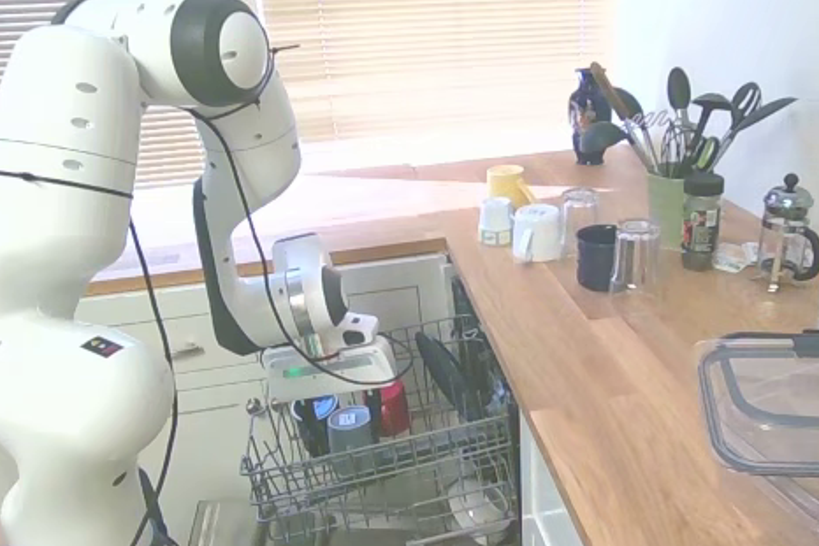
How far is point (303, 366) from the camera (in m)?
1.063
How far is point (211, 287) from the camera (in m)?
0.878
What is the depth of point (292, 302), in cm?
90.9
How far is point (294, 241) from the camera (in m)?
0.987
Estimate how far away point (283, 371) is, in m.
1.068
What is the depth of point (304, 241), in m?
0.989
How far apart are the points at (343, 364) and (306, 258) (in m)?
0.191
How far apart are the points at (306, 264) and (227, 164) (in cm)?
21.2
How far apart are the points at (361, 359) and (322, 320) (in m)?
0.152
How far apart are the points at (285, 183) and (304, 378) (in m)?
0.372
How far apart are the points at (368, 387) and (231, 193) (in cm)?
40.3
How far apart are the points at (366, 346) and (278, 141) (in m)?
0.371
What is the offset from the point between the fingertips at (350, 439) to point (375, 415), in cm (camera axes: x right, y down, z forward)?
4.4, -4.6, -2.8
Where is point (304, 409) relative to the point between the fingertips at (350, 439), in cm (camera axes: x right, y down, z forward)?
-6.8, -5.3, -2.3
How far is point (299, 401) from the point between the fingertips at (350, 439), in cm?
10.5
